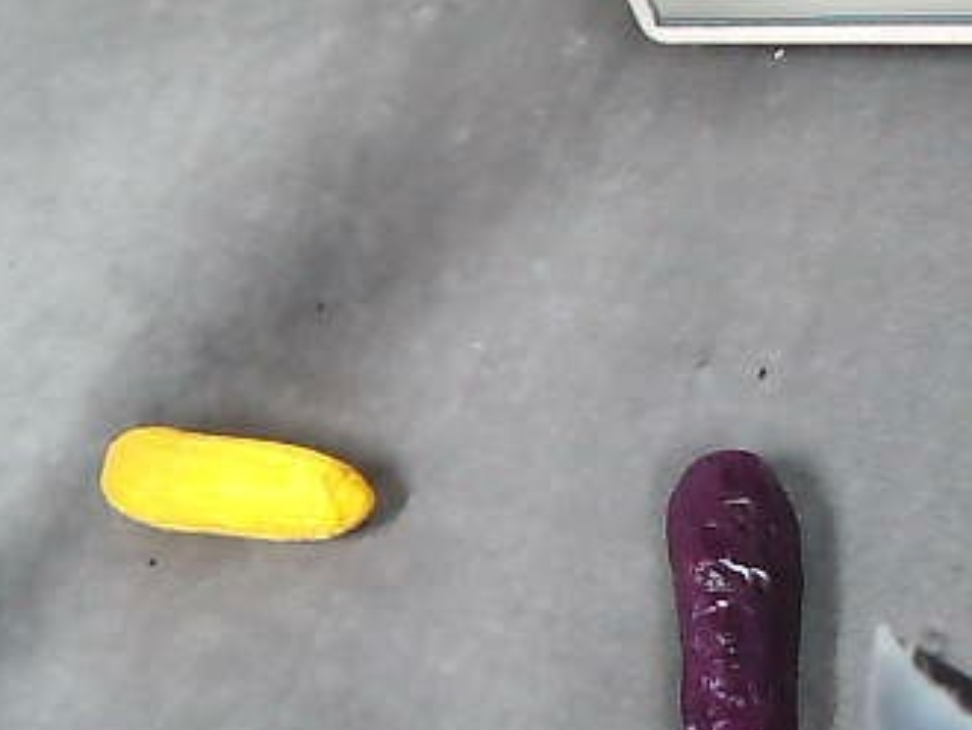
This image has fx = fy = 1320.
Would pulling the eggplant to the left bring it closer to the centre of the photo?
yes
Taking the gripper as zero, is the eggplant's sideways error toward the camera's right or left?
right
